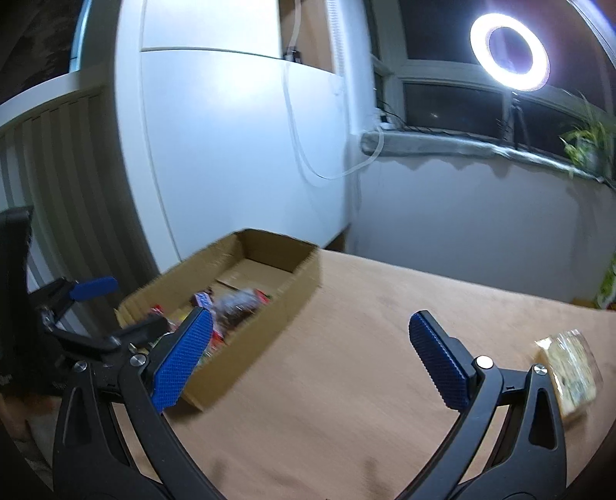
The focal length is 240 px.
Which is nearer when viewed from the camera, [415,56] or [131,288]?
[131,288]

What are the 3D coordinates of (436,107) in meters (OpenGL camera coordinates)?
(0.756, 0.804, -1.098)

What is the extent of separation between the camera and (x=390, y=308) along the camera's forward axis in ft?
0.961

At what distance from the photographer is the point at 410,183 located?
0.677 metres

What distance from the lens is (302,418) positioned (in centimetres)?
17.4

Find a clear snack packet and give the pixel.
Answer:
(574, 369)

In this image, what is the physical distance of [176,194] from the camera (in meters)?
0.298

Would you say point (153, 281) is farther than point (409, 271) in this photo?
No

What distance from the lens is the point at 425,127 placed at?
1.195 m

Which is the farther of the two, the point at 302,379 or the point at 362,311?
the point at 362,311

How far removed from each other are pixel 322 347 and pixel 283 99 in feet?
1.544

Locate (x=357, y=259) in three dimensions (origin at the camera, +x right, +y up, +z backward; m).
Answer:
(0.083, -0.028, -0.403)

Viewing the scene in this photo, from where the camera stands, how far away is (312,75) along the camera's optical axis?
497mm

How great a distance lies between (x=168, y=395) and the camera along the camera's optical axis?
60 millimetres

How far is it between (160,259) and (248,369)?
0.193 m

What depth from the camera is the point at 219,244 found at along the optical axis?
375 millimetres

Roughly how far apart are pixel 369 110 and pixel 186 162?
78.3cm

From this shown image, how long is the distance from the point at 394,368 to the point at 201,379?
0.189 m
